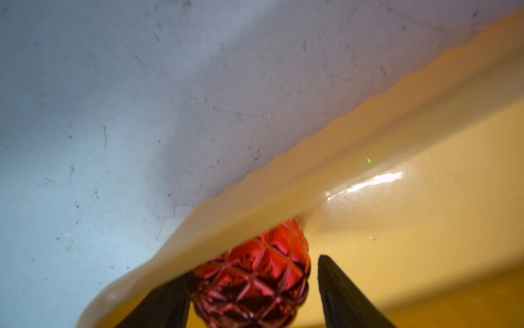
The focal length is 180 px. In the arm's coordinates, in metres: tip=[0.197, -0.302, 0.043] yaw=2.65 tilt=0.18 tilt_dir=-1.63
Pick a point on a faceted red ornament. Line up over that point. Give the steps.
Faceted red ornament: at (255, 272)
Spot straight below the gripper: (258, 265)
Error right in the picture ≈ 0.001 m
Error up in the picture ≈ 0.014 m, ignoring height (the point only appears below the landing spot because of the viewpoint)
Picture right, in the arm's axes = (cos(yaw), sin(yaw)) = (cos(2.65), sin(2.65)) = (-0.882, 0.472)
Picture up, in the arm's axes = (-sin(yaw), cos(yaw)) = (-0.472, -0.882)
Move = error right × picture right + error up × picture up = 0.001 × (-0.882, 0.472) + 0.014 × (-0.472, -0.882) = (-0.007, -0.012) m
Target = tip + move = (0.197, -0.302) + (-0.007, -0.012) = (0.190, -0.314) m
Length of the move = √((-0.007)² + (-0.012)²) = 0.014 m
Lined up already (within 0.02 m)? 0.014 < 0.02, so yes
